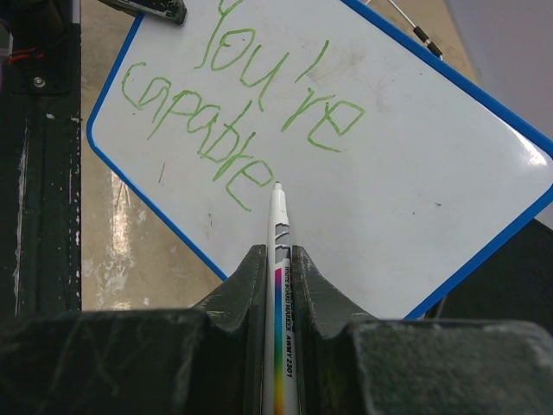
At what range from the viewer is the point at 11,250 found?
0.387 meters

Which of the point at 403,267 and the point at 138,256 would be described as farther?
the point at 138,256

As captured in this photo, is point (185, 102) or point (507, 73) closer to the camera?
point (185, 102)

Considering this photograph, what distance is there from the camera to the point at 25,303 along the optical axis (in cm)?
37.3

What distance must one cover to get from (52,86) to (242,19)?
36.9 cm

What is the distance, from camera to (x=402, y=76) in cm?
20.7

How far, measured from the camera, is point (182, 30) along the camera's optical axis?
25.0cm

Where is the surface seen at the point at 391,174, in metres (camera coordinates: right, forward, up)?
(0.069, 0.217, 0.025)

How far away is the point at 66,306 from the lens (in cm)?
38.3

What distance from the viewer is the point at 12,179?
41.2 centimetres

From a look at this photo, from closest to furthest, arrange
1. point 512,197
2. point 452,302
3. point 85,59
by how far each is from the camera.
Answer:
point 512,197, point 452,302, point 85,59

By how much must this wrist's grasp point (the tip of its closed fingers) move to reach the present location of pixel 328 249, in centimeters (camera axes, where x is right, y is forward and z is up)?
(3.3, 8.4, -0.7)

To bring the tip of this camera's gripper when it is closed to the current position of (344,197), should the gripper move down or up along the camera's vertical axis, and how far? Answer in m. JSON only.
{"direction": "up", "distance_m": 0.028}

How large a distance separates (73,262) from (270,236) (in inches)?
14.05

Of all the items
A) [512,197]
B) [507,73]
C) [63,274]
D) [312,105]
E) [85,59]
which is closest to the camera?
[512,197]

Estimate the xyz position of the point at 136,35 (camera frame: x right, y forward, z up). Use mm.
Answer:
(-115, 264, 139)

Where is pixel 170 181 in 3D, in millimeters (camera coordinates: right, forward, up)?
(-90, 271, 25)

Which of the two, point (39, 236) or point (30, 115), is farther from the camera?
point (30, 115)

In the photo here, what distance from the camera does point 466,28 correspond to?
706 mm

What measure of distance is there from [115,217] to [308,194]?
303 millimetres

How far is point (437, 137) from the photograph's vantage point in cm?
20.5

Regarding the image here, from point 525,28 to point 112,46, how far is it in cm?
70.2

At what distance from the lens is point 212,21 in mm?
242

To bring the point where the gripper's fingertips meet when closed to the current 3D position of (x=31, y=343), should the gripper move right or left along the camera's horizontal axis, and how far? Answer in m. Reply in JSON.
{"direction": "left", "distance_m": 0.023}

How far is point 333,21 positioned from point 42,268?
40.2 cm

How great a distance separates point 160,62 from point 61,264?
0.911 feet

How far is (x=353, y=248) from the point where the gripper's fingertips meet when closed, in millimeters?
93
